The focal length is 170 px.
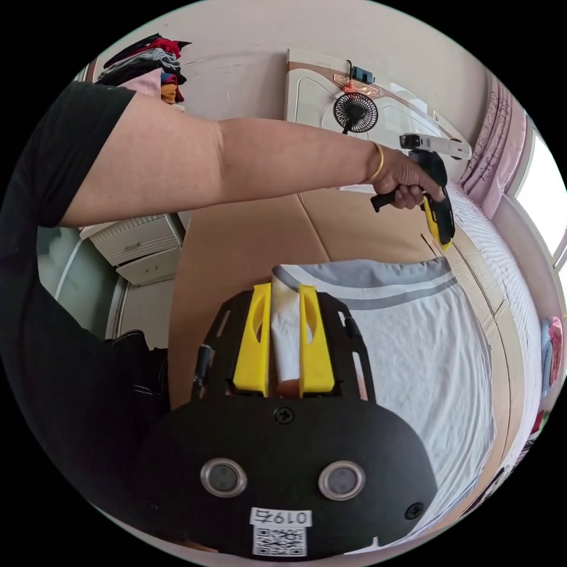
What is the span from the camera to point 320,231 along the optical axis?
35.9 cm

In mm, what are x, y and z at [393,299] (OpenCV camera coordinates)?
(195, 22, 261)

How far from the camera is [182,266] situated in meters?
0.293

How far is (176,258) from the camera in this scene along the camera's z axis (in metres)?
1.117

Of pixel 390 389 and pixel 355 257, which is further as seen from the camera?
pixel 355 257

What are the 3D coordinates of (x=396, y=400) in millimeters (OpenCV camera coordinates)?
(164, 166, 177)

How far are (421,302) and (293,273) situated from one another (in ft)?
0.870

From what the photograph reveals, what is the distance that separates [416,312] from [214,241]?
0.432m

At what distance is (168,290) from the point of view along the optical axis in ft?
4.105

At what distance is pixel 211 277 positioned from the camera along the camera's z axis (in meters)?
0.284

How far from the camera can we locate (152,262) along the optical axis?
106.9cm

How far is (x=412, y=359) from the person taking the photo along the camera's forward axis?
20.8cm

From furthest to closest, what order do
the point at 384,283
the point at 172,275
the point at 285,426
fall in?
the point at 172,275 > the point at 384,283 > the point at 285,426

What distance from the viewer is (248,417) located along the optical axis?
4.3cm

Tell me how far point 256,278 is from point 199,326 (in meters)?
0.124

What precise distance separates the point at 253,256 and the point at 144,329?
1402mm

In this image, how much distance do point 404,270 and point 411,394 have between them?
0.248m

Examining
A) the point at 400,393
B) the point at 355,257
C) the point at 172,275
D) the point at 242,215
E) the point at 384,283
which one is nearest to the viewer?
the point at 400,393

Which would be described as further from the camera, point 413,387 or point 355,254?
point 355,254

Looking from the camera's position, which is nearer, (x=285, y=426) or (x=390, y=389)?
(x=285, y=426)

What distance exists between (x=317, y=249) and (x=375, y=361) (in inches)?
9.07

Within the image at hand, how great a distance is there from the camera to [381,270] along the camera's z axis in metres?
0.278

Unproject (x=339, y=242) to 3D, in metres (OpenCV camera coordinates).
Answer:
(0.120, -0.099, 0.345)
